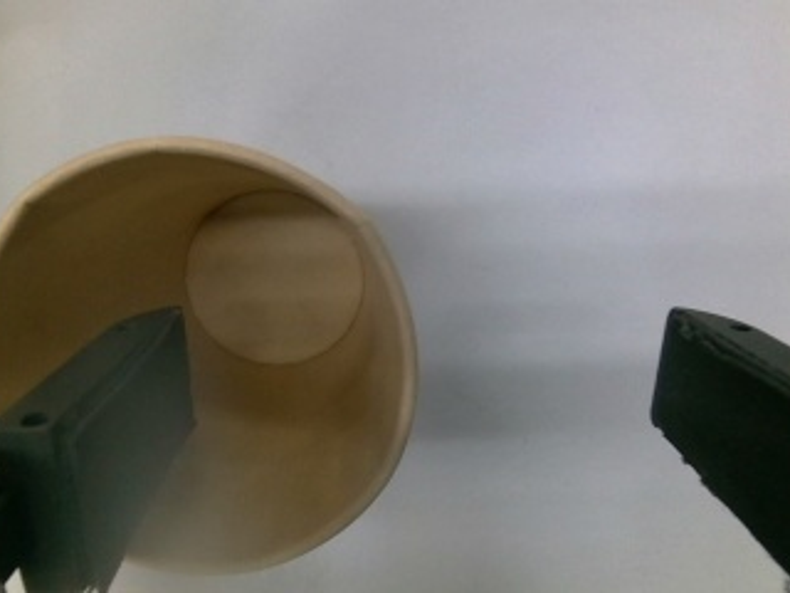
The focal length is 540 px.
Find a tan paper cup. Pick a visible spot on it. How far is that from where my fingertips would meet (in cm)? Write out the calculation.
Where the fingertips would meet: pixel (414, 327), depth ≈ 11.2 cm
Tan paper cup: pixel (186, 223), depth ≈ 14.6 cm
Forward = object depth - fingertip depth = 14.6 - 11.2 = 3.4 cm
Right of the fingertips ≈ -5.9 cm
Down from the fingertips ≈ -2.6 cm
Total distance = √(forward² + right² + down²) = √(3.4² + (-5.9)² + (-2.6)²) = 7.3 cm
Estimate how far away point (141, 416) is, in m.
0.077
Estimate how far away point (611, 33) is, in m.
0.147
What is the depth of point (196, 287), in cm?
16.1
